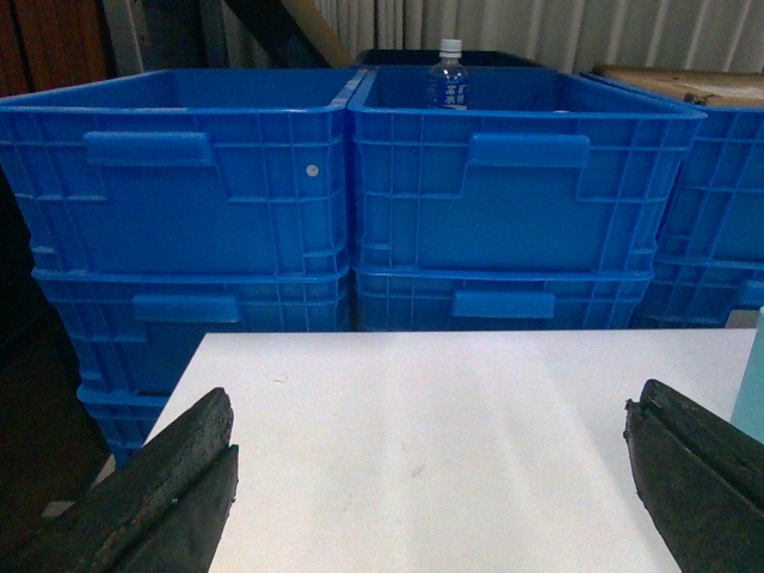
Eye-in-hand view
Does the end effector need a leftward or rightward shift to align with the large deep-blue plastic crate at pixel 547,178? right
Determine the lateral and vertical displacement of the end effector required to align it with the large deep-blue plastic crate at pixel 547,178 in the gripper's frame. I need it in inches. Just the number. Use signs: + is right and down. 5.4, 2.5
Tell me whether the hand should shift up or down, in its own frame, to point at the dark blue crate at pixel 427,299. down
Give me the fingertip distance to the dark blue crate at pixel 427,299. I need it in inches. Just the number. 16.4
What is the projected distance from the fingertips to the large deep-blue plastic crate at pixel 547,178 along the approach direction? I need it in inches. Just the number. 14.5
